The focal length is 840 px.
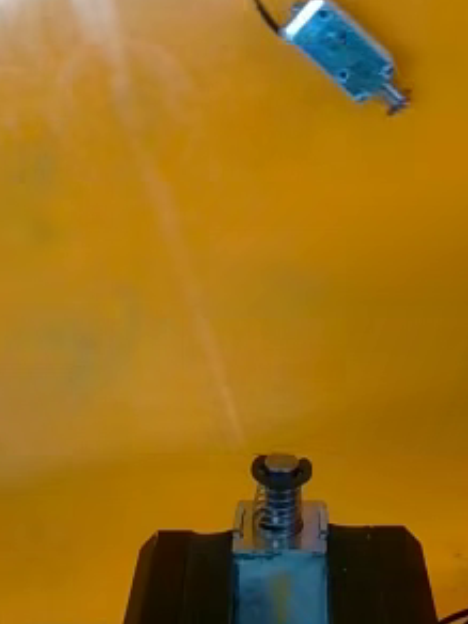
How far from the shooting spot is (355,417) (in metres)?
0.20

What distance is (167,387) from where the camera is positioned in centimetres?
20.4

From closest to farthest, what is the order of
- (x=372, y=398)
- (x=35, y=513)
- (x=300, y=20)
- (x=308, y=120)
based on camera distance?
(x=300, y=20), (x=308, y=120), (x=372, y=398), (x=35, y=513)

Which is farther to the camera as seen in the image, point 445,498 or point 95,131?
point 445,498

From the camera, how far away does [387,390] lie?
0.20 metres

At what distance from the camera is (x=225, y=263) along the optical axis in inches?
7.36

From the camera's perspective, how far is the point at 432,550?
0.707 feet

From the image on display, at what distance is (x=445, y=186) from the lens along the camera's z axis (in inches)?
6.78

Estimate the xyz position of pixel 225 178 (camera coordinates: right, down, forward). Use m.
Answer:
(-0.002, -0.028, 0.178)

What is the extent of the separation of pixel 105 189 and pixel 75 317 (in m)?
0.03

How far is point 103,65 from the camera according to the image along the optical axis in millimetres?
170

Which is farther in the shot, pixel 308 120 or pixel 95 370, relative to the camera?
pixel 95 370

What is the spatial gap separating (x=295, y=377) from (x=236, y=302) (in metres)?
0.02

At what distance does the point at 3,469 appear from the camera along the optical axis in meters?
0.22

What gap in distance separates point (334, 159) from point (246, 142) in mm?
19

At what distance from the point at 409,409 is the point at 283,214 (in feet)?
0.18

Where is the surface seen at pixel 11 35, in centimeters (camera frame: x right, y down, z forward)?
(-4.6, -5.7, 16.9)

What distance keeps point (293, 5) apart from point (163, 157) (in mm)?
42

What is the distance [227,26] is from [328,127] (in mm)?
29

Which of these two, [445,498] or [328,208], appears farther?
[445,498]

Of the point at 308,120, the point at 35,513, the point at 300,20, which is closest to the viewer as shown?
the point at 300,20

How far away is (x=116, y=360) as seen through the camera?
20.2 centimetres

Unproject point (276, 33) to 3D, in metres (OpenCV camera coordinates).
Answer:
(0.008, -0.056, 0.162)
